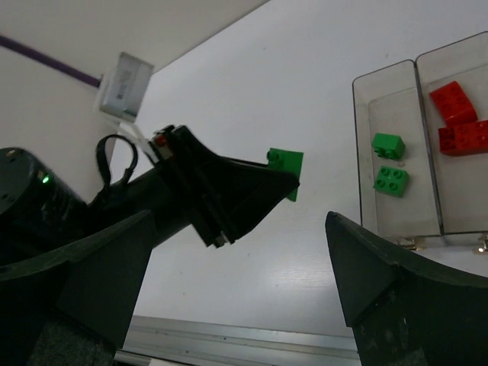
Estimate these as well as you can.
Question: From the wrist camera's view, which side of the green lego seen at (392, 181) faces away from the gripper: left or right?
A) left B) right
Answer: B

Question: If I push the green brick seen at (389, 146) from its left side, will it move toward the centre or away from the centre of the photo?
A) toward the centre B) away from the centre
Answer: B

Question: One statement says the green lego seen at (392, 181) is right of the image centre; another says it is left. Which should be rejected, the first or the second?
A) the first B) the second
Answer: B

